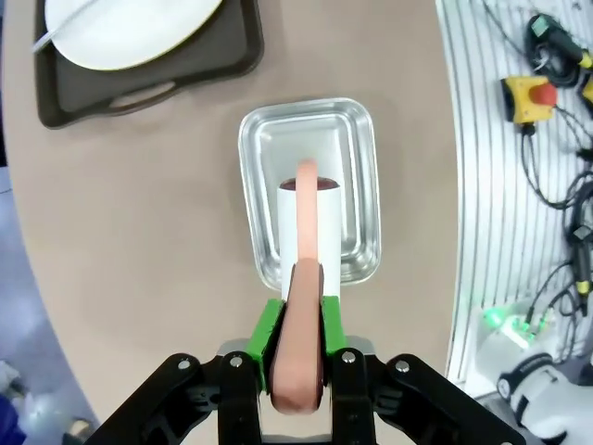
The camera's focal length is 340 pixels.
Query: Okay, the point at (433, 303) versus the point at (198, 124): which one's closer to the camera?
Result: point at (198, 124)
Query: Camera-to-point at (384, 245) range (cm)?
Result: 39.1
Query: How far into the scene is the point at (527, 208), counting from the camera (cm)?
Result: 53.5
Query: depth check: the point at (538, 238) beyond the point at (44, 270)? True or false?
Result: true
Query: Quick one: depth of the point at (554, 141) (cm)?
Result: 50.0
